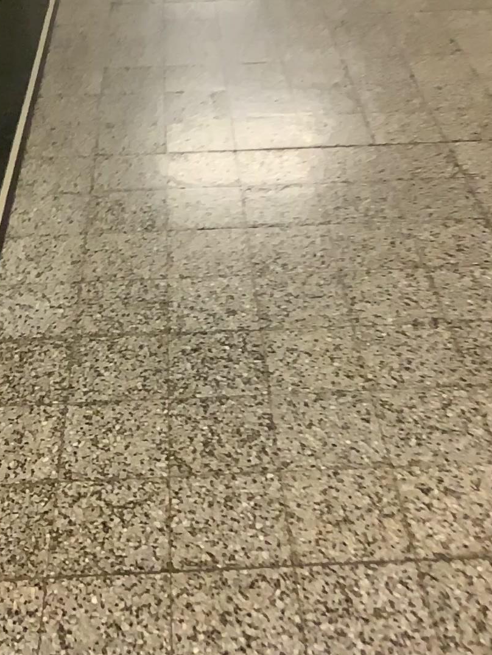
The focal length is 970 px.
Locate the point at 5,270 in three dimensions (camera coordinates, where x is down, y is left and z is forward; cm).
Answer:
(-13, 56, 222)

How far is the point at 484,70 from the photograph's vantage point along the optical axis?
3079 millimetres

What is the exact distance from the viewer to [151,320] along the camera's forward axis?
82.1 inches

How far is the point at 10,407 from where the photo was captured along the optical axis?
1876 millimetres

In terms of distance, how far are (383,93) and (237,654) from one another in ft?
6.40

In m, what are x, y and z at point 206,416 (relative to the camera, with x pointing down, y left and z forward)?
(0.17, 0.08, 1.87)

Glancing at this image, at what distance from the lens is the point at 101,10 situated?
136 inches

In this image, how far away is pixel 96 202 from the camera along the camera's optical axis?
2446 mm

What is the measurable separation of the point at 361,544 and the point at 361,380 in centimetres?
40

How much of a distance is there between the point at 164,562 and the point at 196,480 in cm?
18

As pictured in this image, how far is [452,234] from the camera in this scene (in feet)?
7.74

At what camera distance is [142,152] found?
8.68ft

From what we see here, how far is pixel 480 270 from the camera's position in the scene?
7.35ft

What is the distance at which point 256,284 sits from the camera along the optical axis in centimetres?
219

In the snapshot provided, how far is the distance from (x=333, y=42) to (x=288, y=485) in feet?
6.45

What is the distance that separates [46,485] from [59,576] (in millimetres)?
200

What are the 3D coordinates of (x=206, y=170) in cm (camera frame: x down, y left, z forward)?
(-42, 11, 257)
